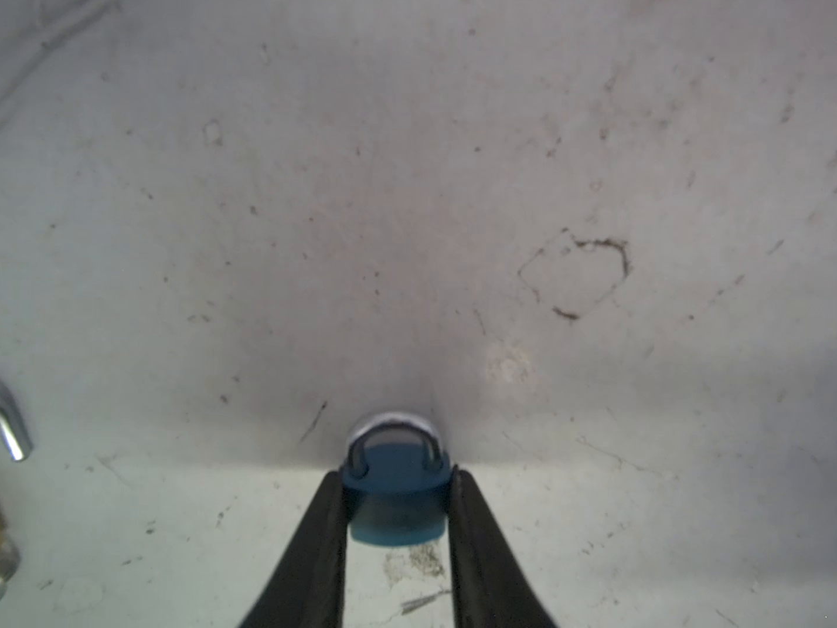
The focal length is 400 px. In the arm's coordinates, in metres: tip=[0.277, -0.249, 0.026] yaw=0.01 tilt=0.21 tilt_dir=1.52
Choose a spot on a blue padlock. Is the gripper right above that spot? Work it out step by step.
Blue padlock: pixel (394, 464)
Spot straight below the gripper: (397, 500)
Offset right in the image ≈ -0.001 m
Offset up in the image ≈ 0.010 m
Image right, in the arm's axes = (cos(yaw), sin(yaw)) = (cos(0.01), sin(0.01)) = (1.000, 0.010)
Image up, in the arm's axes = (-sin(yaw), cos(yaw)) = (-0.010, 1.000)
Move = offset right × image right + offset up × image up = -0.001 × (1.000, 0.010) + 0.010 × (-0.010, 1.000) = (-0.001, 0.010) m
Target = tip + move = (0.277, -0.249) + (-0.001, 0.010) = (0.276, -0.239) m
Length of the move = √((-0.001)² + 0.010²) = 0.010 m
Lined up (within 0.02 m)? 0.010 < 0.02, so yes
